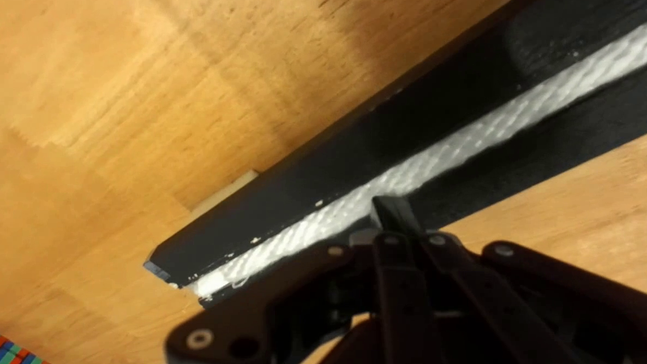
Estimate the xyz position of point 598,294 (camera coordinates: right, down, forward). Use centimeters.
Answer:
(6.9, 2.8, 10.1)

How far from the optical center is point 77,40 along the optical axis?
0.711 feet

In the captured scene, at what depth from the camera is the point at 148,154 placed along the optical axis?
0.257 meters

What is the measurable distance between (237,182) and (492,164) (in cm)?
15.3

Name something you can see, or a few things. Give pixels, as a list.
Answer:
- rope (472, 141)

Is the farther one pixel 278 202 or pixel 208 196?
pixel 208 196

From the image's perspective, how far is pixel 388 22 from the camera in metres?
0.190

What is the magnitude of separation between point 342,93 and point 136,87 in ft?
0.390

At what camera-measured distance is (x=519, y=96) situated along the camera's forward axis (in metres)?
0.144

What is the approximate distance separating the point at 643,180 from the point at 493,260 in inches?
6.48

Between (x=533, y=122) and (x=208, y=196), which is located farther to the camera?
(x=208, y=196)

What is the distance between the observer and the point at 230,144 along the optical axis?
244mm

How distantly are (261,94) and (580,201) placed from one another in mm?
194

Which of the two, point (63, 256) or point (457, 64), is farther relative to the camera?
point (63, 256)

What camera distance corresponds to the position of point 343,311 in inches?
4.86

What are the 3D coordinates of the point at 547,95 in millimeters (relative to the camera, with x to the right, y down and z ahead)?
(79, -31, 142)

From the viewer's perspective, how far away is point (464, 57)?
139mm

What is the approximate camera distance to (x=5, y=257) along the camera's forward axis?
346 mm
